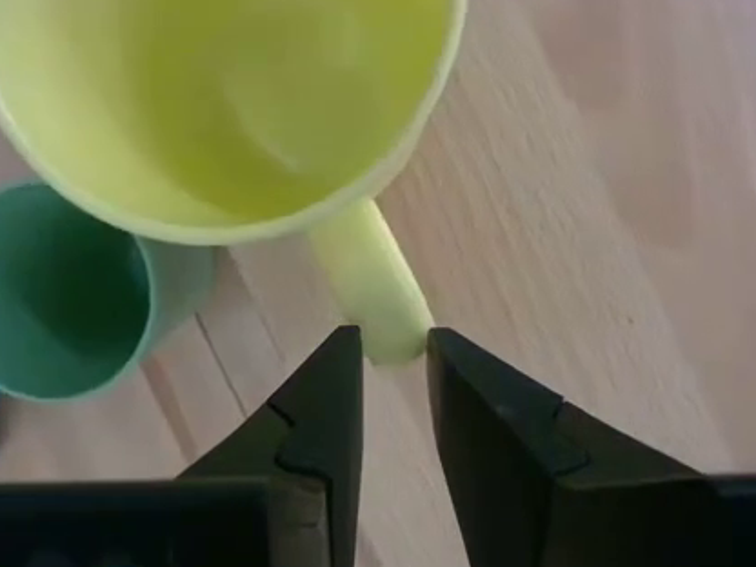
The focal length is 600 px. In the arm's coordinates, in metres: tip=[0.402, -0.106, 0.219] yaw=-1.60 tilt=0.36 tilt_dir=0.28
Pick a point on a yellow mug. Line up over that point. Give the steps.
Yellow mug: at (215, 59)
Spot straight below the gripper: (410, 344)
Gap right in the picture ~ -0.049 m
Gap up in the picture ~ 0.066 m
Picture right, in the arm's axes = (cos(yaw), sin(yaw)) = (cos(-1.60), sin(-1.60)) = (-0.029, -1.000)
Picture up, in the arm's axes = (-sin(yaw), cos(yaw)) = (1.000, -0.029)
Move = gap right * picture right + gap up * picture up = -0.049 * (-0.029, -1.000) + 0.066 * (1.000, -0.029) = (0.067, 0.047) m
Target = tip + move = (0.402, -0.106) + (0.067, 0.047) = (0.469, -0.059) m
Length of the move = sqrt(0.067**2 + 0.047**2) = 0.082 m
Lined up before moving (within 0.02 m)? 0.082 >= 0.02, so no
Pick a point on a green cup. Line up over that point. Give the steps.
Green cup: at (69, 291)
Spot straight below the gripper: (410, 344)
Gap right in the picture ~ -0.172 m
Gap up in the picture ~ -0.006 m, ignoring height (the point only appears above the landing spot because of the viewpoint)
Picture right, in the arm's axes = (cos(yaw), sin(yaw)) = (cos(-1.60), sin(-1.60)) = (-0.029, -1.000)
Picture up, in the arm's axes = (-sin(yaw), cos(yaw)) = (1.000, -0.029)
Move = gap right * picture right + gap up * picture up = -0.172 * (-0.029, -1.000) + (-0.006) * (1.000, -0.029) = (-0.001, 0.172) m
Target = tip + move = (0.402, -0.106) + (-0.001, 0.172) = (0.401, 0.066) m
Length of the move = sqrt((-0.001)**2 + 0.172**2) = 0.172 m
Lined up before moving (within 0.02 m)? 0.172 >= 0.02, so no
